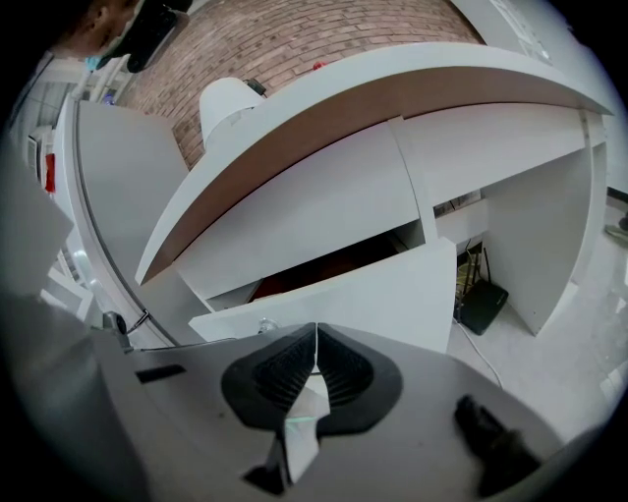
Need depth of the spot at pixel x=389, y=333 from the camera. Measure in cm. The camera is 10.5 cm from the spot at pixel x=389, y=333.
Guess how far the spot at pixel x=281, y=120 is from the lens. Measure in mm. 41 mm.
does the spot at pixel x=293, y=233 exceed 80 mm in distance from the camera Yes
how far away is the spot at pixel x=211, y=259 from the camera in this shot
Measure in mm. Somewhere near 156 mm.
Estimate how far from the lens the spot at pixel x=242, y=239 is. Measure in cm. Somewhere near 13.6 cm.
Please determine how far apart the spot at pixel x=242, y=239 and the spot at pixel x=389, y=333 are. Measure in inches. Around 6.1 in.
